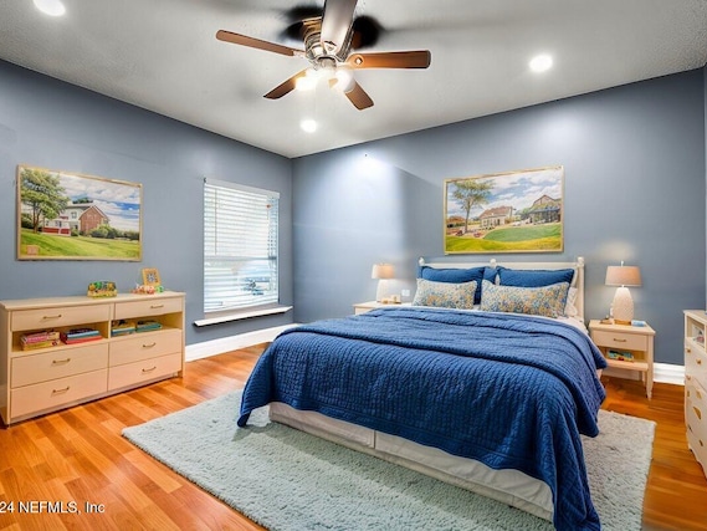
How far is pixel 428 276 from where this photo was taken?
3.83m

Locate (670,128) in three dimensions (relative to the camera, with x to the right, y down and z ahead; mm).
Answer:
(2731, -1178, 2935)

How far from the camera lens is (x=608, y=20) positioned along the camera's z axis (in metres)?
2.25

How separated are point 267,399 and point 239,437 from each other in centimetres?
27

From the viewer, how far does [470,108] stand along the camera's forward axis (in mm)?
3614

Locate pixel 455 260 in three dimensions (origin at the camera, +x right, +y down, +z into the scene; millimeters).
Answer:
(1173, -58, 3993)

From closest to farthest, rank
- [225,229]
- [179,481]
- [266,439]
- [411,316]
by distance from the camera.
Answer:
[179,481], [266,439], [411,316], [225,229]

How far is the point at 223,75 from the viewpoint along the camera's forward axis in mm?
2989

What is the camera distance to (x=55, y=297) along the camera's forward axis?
119 inches

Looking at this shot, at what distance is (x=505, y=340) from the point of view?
206 centimetres

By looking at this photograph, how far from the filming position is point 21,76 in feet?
9.49

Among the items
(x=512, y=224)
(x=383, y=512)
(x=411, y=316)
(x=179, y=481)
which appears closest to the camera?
(x=383, y=512)

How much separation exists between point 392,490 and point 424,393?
49 centimetres

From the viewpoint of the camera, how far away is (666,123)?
2946mm

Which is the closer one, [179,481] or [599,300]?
[179,481]

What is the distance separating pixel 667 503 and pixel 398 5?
2999 mm

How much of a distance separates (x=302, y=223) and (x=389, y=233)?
4.76ft

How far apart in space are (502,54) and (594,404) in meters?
2.48

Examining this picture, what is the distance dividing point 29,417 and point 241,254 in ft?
8.36

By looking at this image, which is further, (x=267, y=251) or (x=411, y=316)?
(x=267, y=251)

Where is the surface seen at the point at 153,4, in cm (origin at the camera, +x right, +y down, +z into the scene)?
(-122, -159, 219)

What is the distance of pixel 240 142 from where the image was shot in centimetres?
459

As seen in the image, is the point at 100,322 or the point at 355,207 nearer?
the point at 100,322
